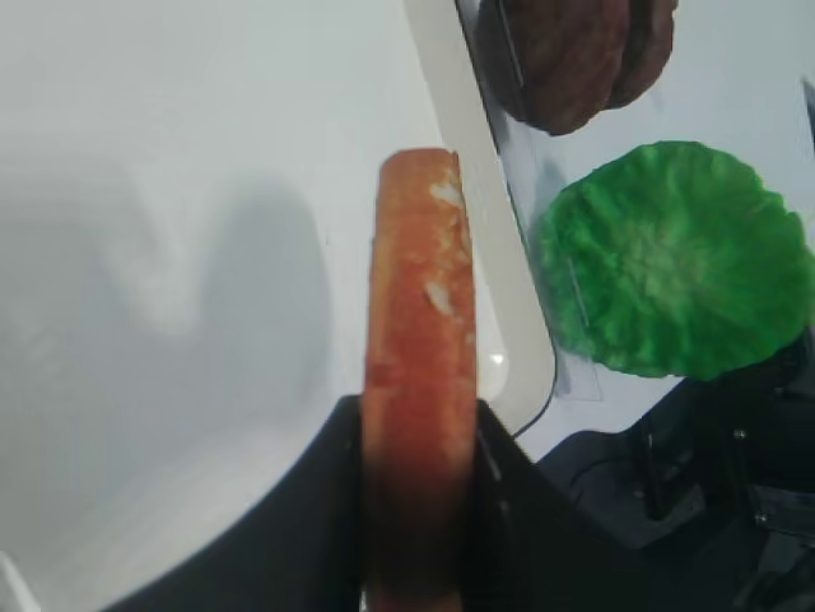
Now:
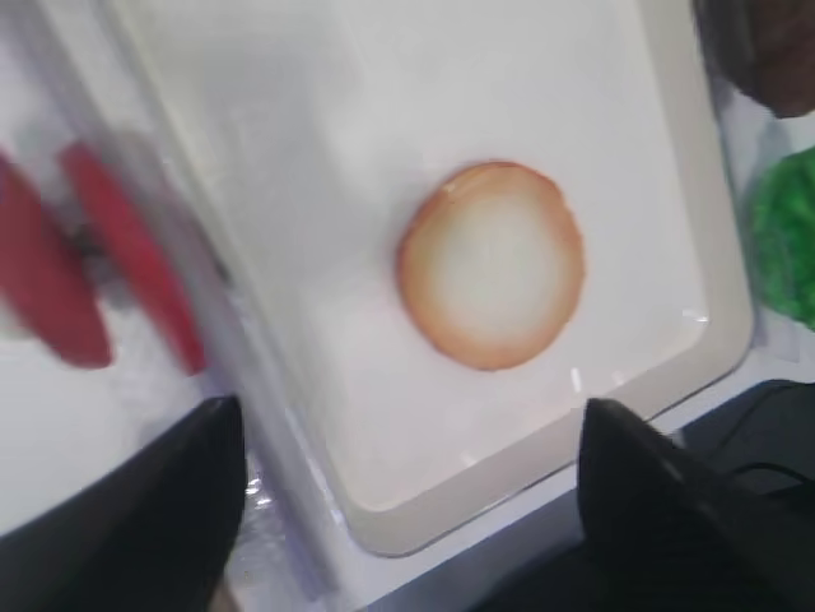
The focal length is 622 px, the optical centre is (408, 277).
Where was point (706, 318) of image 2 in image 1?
[504, 358]
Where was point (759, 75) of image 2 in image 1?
[530, 96]
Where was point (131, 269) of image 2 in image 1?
out of view
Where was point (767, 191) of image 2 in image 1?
[551, 225]
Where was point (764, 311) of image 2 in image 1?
[563, 354]
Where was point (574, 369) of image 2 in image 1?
hidden
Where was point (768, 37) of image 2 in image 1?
[534, 54]
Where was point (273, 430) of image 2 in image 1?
out of view
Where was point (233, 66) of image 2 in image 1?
out of view
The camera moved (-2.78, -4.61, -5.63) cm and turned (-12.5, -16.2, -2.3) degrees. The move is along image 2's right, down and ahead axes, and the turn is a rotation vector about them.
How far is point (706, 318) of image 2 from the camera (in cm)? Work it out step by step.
Match in image 1: (504, 358)
Lens distortion: small
With the camera's turn undone = (504, 358) rotated by (12.5, 16.2, 2.3) degrees = (696, 230)
Shift in y = 230 - 318 = -88 px
Pixels from centre = 230 - 277 = -47 px
Depth = (focal length * move down - pixels from centre * move ahead) / shift = (622 * (-4.61) - (-47) * (-5.63)) / (-88) = (-2867.42 - 264.61) / (-88) = -3132.03 / (-88) = 35.6 cm
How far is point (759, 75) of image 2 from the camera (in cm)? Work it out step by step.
Match in image 1: (530, 96)
Lens distortion: small
With the camera's turn undone = (530, 96) rotated by (12.5, 16.2, 2.3) degrees = (766, -86)
Shift in y = -86 - 75 = -161 px
Pixels from centre = -86 - 277 = -363 px
Depth = (focal length * move down - pixels from centre * move ahead) / shift = (622 * (-4.61) - (-363) * (-5.63)) / (-161) = (-2867.42 - 2043.69) / (-161) = -4911.11 / (-161) = 30.5 cm
